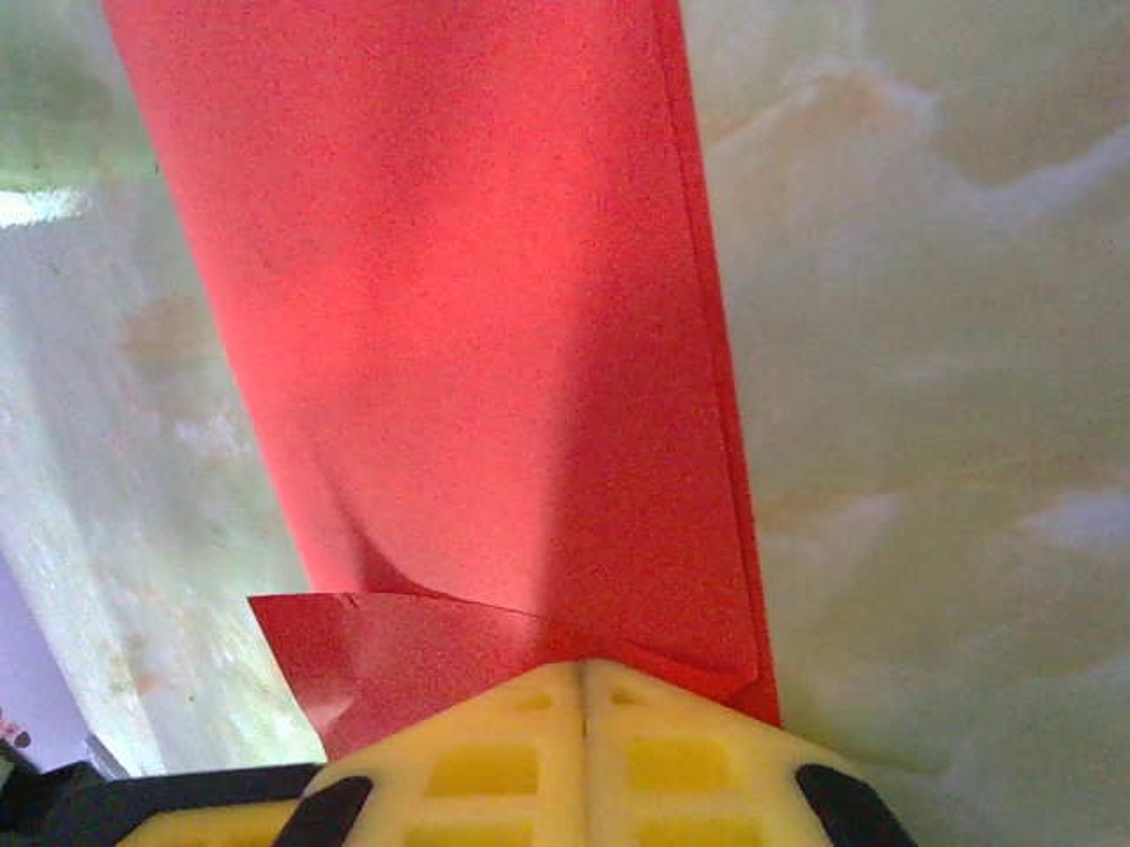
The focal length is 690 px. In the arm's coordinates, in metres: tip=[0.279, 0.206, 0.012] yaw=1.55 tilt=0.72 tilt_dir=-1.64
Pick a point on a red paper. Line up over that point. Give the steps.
Red paper: pixel (442, 198)
Spot straight below the gripper: (591, 686)
Offset right in the image ~ -0.018 m
Offset up in the image ~ 0.063 m
Image right, in the arm's axes = (cos(yaw), sin(yaw)) = (cos(1.55), sin(1.55)) = (0.021, 1.000)
Image up, in the arm's axes = (-sin(yaw), cos(yaw)) = (-1.000, 0.021)
Move = offset right * image right + offset up * image up = -0.018 * (0.021, 1.000) + 0.063 * (-1.000, 0.021) = (-0.063, -0.017) m
Target = tip + move = (0.279, 0.206) + (-0.063, -0.017) = (0.216, 0.189) m
Length of the move = sqrt((-0.063)**2 + (-0.017)**2) = 0.065 m
Lined up already (within 0.02 m)? 0.065 >= 0.02, so no
